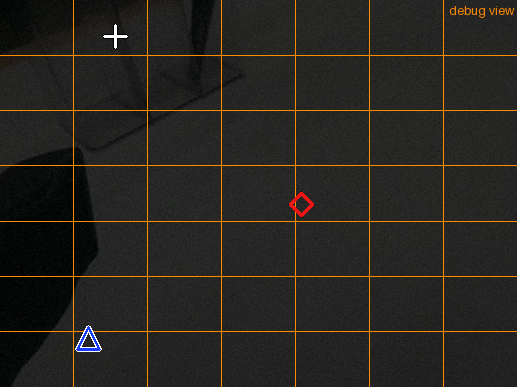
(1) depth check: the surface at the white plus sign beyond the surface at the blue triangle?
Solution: Yes.
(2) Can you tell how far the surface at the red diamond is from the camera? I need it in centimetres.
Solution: 22.6 cm, roughly.
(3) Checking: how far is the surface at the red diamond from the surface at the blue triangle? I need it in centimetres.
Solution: About 11.2 cm.
